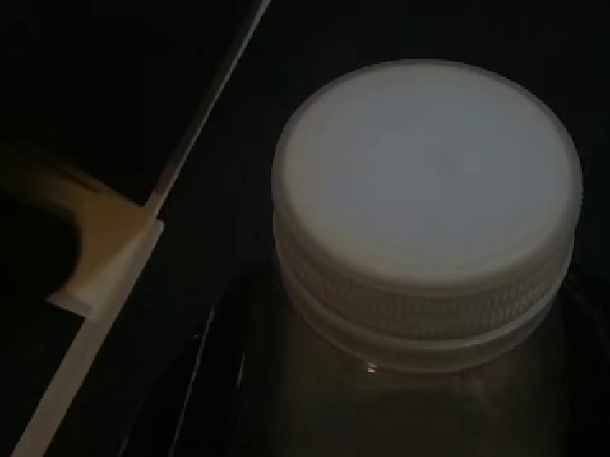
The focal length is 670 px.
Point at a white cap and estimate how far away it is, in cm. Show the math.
Location: (426, 184)
Opposite edges: (275, 216), (576, 216)
Apparent size = 576 - 275 = 301 px
True size ≈ 3.3 cm
Distance from the camera = focal length × true size / apparent size = 670 × 3.3 / 301 = 7.3 cm
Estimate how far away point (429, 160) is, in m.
0.074
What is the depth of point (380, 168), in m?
0.073
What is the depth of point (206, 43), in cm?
40.3
